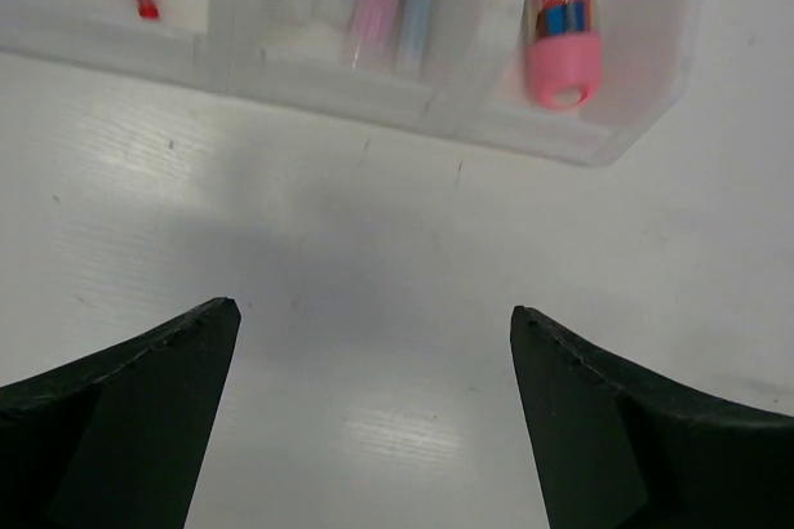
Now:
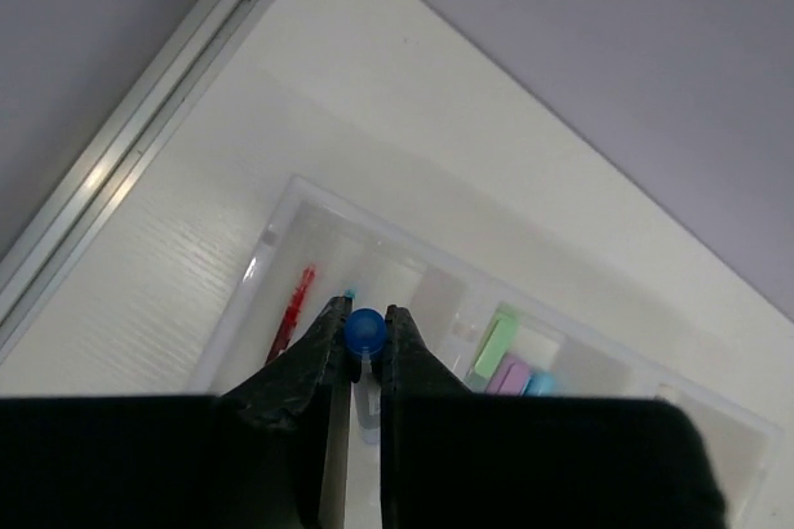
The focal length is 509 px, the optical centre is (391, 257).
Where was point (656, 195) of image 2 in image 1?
out of view
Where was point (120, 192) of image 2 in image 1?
out of view
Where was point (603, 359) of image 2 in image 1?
out of view
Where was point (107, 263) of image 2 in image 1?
out of view
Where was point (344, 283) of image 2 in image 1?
out of view
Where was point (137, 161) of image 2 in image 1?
out of view
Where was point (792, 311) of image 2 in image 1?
out of view
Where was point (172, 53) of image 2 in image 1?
out of view
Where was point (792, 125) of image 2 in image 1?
out of view
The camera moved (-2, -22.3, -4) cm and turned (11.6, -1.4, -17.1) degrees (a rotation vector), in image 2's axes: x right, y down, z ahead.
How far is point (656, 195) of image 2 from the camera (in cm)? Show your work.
Match in image 1: out of view, so can't triangulate
Depth ≈ 38.2 cm
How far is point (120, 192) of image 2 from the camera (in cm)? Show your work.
Match in image 1: out of view, so can't triangulate
Depth ≈ 31.0 cm
